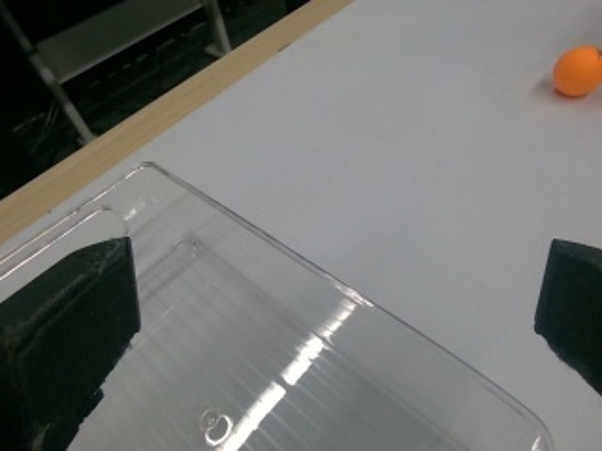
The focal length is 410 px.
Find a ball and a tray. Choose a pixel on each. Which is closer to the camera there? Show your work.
Ball: pixel (580, 72), depth ≈ 34.0 cm
Tray: pixel (279, 329), depth ≈ 26.3 cm
Compare the depths: 26.3 < 34.0
Closer: tray
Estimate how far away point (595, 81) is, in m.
0.340
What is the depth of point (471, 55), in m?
0.436
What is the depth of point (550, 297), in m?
0.082
